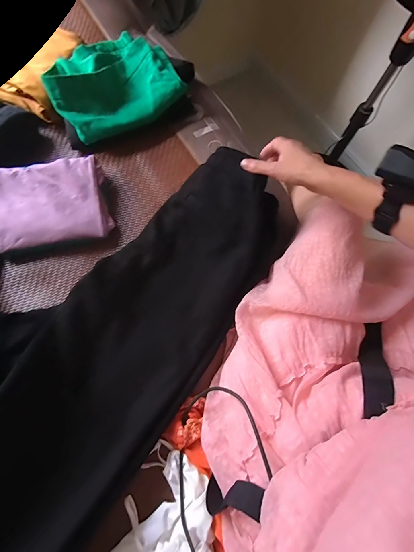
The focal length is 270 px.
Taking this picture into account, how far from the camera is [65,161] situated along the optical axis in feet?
1.643

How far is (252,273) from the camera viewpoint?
47.2cm

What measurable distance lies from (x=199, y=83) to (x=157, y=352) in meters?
0.606

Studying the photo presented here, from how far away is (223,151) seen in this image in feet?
1.563

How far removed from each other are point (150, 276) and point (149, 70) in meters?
0.419

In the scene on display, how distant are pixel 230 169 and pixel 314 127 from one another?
980 mm

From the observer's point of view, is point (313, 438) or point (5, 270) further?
point (5, 270)

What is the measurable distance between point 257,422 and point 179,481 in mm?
166

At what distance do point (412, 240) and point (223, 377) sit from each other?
0.324 m

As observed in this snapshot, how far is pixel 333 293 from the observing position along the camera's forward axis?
396mm

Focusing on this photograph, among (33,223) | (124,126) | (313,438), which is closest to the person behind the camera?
(313,438)

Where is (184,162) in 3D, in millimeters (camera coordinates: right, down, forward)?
(-47, -238, 564)

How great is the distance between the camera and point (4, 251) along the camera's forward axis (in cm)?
48.1

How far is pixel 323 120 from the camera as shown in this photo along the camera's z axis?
114.0cm

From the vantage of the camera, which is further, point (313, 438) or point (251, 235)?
point (251, 235)

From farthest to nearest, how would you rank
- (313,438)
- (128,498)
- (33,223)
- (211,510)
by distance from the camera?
(33,223) > (128,498) > (211,510) > (313,438)

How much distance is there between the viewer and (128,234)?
53.1 centimetres

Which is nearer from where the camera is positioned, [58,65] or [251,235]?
[251,235]

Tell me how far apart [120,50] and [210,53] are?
858 millimetres

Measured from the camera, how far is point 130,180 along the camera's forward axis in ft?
1.832

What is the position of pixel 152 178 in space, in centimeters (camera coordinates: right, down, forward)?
(-11.3, -20.2, 55.8)

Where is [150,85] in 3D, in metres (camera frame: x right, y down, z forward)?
(-0.114, -0.383, 0.543)

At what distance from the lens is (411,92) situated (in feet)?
3.080
